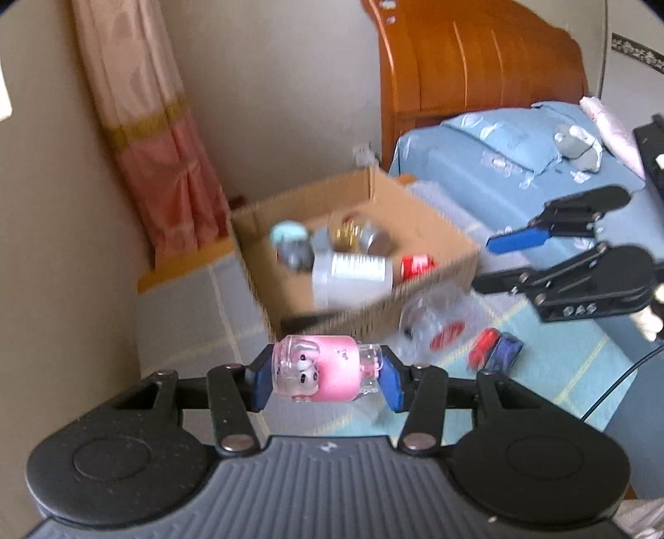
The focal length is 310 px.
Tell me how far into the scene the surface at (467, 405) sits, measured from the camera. 9.1 centimetres
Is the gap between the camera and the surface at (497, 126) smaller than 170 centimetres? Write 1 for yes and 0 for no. 1
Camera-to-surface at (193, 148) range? 68.2 centimetres
